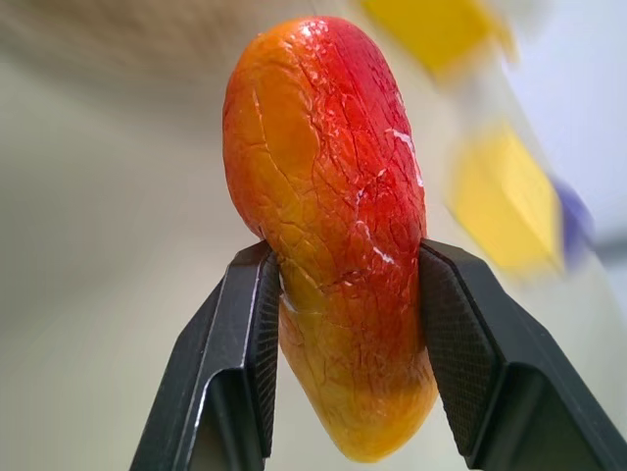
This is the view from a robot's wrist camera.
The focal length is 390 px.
Estimate the distance from the camera to the mango @ (328, 226).
77 mm

How far from the spot at pixel (334, 63) is the mango @ (328, 226)?
34 mm

Distance of the spot at pixel (246, 148) from the lens?
81 mm

Range to the spot at pixel (404, 311)?
82 mm

How far away does the spot at pixel (304, 240) sit from the point where this was shot?
78 mm

does the spot at pixel (334, 63) exceed 100 mm in distance from the camera
Answer yes or no.
no

